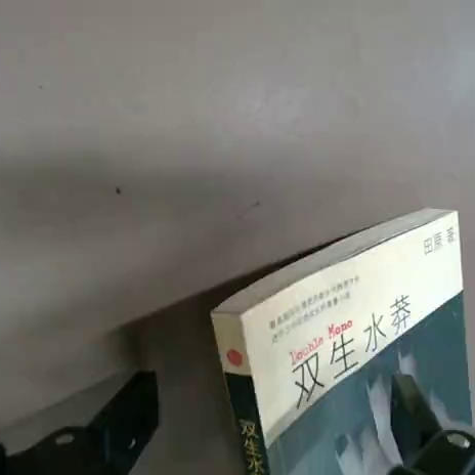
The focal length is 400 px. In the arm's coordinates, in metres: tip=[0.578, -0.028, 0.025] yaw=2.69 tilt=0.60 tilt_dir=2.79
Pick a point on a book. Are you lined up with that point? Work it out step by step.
Book: pixel (357, 338)
Spot straight below the gripper: (276, 380)
Error right in the picture ≈ 0.039 m
Error up in the picture ≈ 0.011 m
Picture right, in the arm's axes = (cos(yaw), sin(yaw)) = (cos(2.69), sin(2.69)) = (-0.900, 0.436)
Picture up, in the arm's axes = (-sin(yaw), cos(yaw)) = (-0.436, -0.900)
Move = error right × picture right + error up × picture up = 0.039 × (-0.900, 0.436) + 0.011 × (-0.436, -0.900) = (-0.040, 0.007) m
New position = tip + move = (0.578, -0.028) + (-0.040, 0.007) = (0.538, -0.021) m
Distance to move = √((-0.040)² + 0.007²) = 0.041 m
Lined up (within 0.02 m)? 0.041 ≥ 0.02, so no
